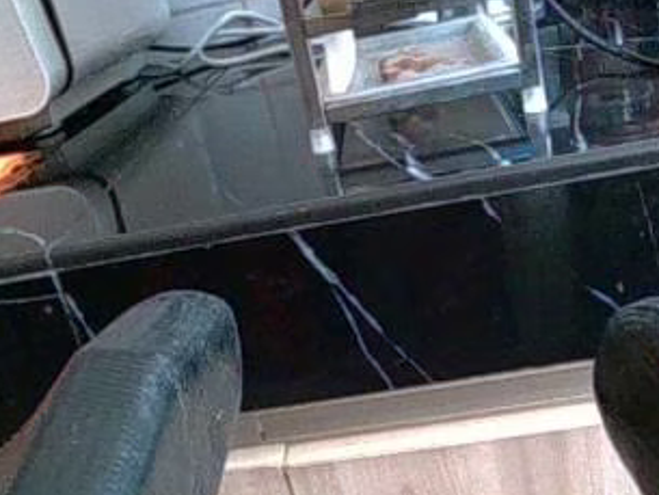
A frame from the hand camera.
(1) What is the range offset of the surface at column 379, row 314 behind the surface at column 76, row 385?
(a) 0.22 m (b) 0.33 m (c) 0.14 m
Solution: (b) 0.33 m
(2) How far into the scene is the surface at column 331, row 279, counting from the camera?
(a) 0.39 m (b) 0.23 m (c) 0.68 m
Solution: (a) 0.39 m
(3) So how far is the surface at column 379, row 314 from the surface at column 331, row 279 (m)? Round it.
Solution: 0.03 m.
